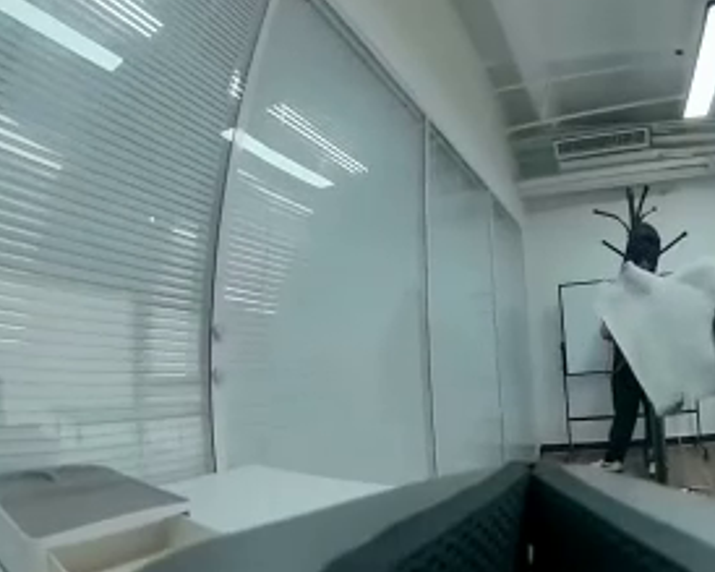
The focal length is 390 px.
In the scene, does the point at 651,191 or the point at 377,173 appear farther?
the point at 651,191

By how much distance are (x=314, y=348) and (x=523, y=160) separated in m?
3.513

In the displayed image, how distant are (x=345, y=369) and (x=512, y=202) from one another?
2759 millimetres

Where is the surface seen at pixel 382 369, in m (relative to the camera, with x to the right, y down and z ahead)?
(0.085, 0.315, 1.511)

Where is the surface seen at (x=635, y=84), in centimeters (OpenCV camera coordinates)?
(231.9, -184.8, 262.2)

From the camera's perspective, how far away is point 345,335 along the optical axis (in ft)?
4.473

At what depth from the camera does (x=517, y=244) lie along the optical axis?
3.515 m

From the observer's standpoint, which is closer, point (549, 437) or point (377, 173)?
point (377, 173)

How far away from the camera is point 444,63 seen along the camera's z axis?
2276mm

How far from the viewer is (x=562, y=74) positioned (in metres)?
2.751

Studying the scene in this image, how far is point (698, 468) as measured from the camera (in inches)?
81.91

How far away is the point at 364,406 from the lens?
1391 mm

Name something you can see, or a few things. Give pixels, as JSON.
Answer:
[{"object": "box", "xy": [76, 526]}]

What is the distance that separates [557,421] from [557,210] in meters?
2.197

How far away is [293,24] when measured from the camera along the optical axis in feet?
4.060

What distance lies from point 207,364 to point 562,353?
11.035ft

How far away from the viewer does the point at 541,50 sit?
2.565 m

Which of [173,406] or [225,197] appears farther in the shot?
[225,197]
